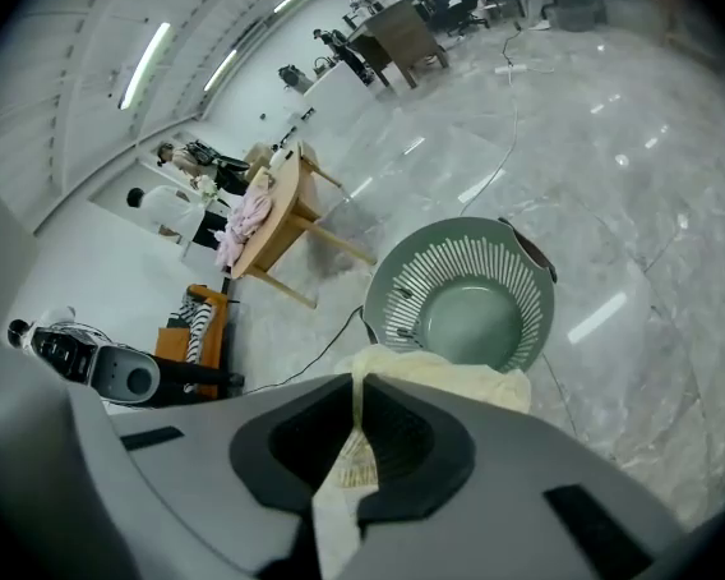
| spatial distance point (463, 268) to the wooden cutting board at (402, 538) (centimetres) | can't see any wooden cutting board |
| distance from camera to point (521, 286) (centimetres) | 35.9 |
